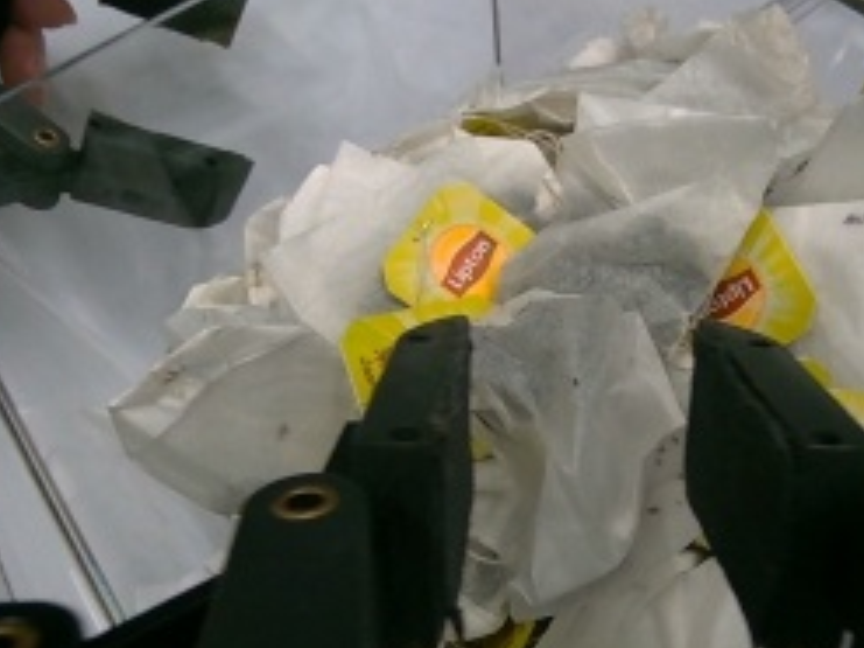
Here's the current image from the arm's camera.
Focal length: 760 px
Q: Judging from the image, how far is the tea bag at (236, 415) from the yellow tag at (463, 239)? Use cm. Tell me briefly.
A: approx 5.3 cm
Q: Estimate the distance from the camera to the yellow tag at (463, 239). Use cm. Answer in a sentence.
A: I'd estimate 14.6 cm.
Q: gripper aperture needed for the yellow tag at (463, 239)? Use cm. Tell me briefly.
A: About 2.0 cm, judging by the image.
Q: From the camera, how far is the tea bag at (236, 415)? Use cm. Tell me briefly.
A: 12.0 cm or so.
